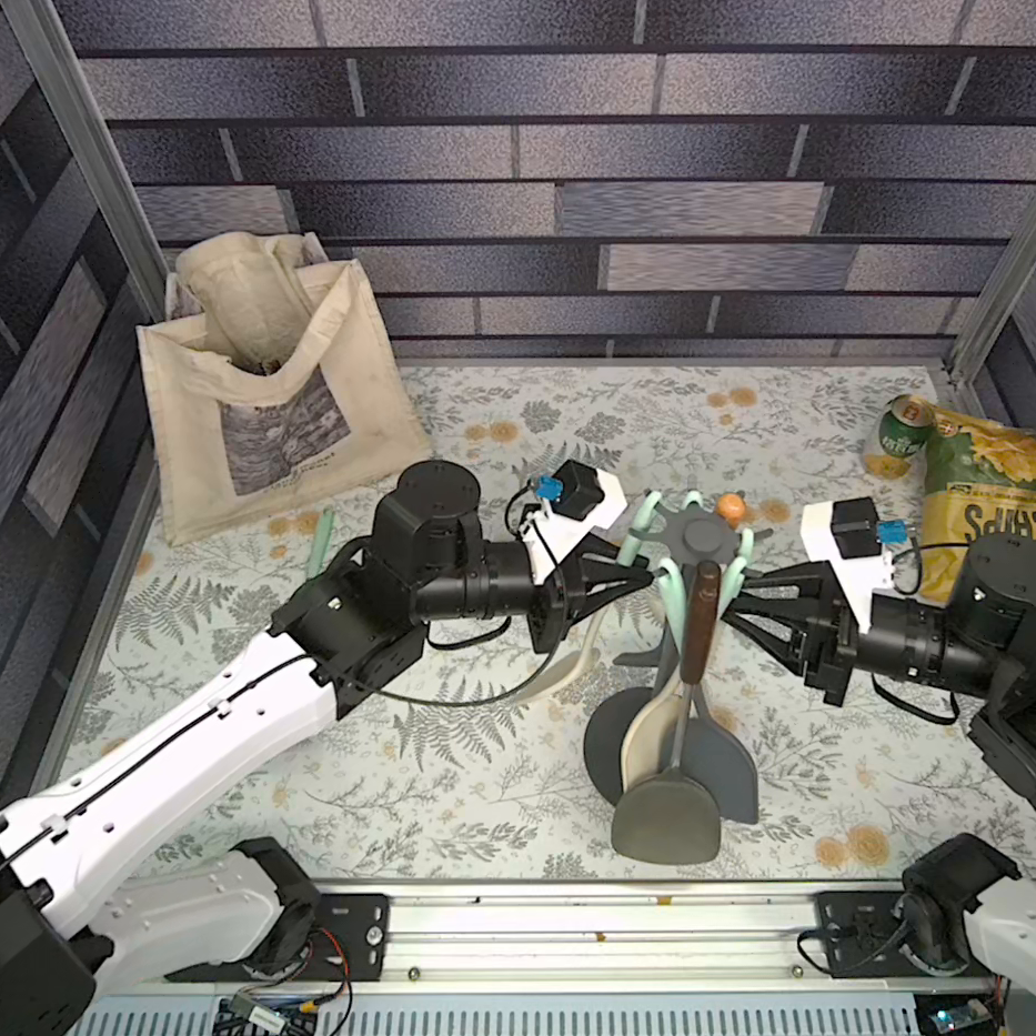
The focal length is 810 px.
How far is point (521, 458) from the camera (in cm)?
112.6
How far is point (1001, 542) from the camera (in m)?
0.522
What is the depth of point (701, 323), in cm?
122.6
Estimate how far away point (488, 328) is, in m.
1.232
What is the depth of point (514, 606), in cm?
59.9
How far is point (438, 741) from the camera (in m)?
0.874
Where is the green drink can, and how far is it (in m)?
(908, 419), 1.022 m
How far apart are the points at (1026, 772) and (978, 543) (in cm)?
14.0
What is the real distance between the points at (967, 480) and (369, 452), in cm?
76.1
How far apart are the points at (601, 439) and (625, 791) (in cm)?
53.1
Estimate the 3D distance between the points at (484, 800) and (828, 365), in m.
0.821
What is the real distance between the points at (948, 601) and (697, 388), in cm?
69.8
